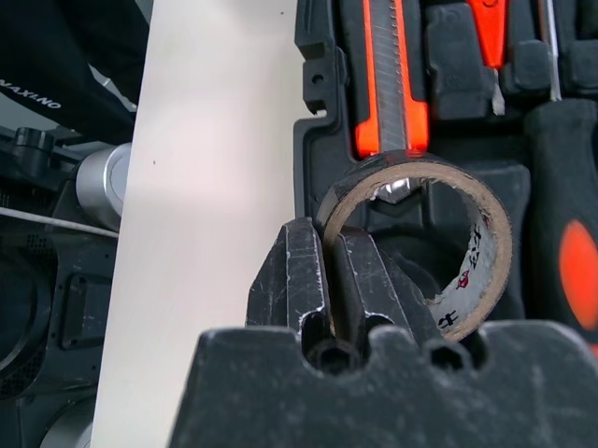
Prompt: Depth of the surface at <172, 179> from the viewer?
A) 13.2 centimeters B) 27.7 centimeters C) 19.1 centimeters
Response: C

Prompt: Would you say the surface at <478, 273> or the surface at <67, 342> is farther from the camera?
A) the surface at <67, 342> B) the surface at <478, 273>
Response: A

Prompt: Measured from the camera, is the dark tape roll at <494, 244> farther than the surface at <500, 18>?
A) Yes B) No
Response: B

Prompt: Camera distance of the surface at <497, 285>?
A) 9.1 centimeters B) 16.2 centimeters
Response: A

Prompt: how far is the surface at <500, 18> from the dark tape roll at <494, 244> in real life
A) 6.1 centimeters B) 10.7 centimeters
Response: B

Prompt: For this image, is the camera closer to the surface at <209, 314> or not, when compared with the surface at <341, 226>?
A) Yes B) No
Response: B

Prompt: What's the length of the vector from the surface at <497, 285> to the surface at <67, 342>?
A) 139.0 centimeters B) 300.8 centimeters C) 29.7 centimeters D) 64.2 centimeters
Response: C

